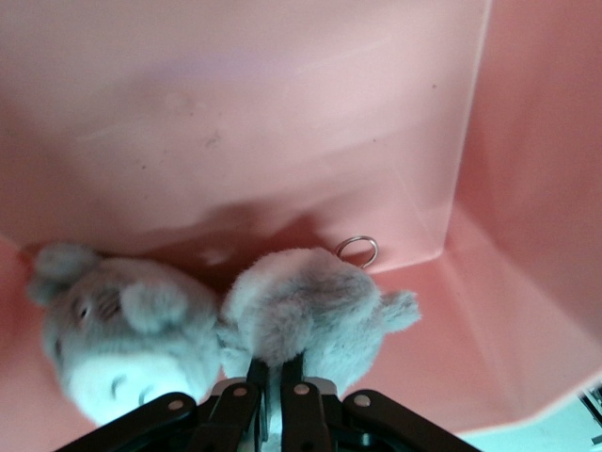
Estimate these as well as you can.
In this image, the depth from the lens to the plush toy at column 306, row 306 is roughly 141 mm.
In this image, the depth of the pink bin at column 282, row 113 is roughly 137 mm.
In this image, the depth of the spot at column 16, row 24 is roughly 103 mm.
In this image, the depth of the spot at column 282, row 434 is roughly 89 mm.
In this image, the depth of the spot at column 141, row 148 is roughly 141 mm.
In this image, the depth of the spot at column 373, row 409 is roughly 104 mm.
